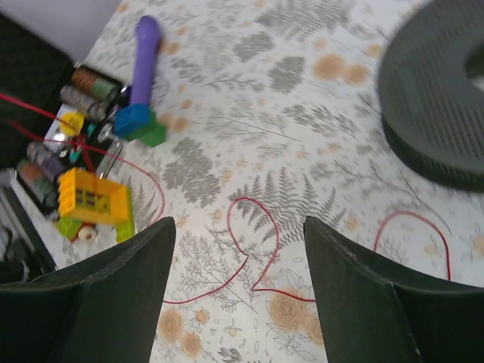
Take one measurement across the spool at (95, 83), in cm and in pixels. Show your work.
True size ≈ 3.9 cm
Edges: (90, 94), (99, 76)
Size in pixels = √((99 - 90)² + (94 - 76)²) = 20 px
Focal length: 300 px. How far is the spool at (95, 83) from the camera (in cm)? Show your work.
Depth = focal length × true size / size in pixels = 300 × 3.9 / 20 = 58.5 cm
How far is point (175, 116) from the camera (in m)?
0.51
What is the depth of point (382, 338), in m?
0.07
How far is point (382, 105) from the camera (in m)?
0.28
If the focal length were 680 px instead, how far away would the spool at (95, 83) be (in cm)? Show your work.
Depth = focal length × true size / size in pixels = 680 × 3.9 / 20 = 132.6 cm
